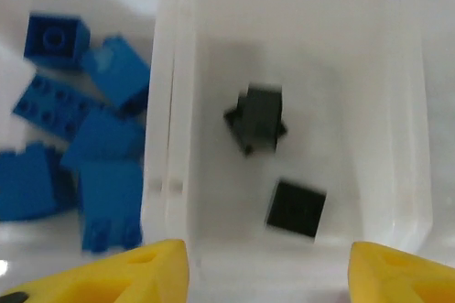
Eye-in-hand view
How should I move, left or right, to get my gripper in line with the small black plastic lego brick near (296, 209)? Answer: Right
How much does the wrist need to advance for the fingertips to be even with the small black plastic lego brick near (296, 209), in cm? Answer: 11.0 cm
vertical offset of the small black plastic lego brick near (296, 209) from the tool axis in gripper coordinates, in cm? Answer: Down by 7.2 cm
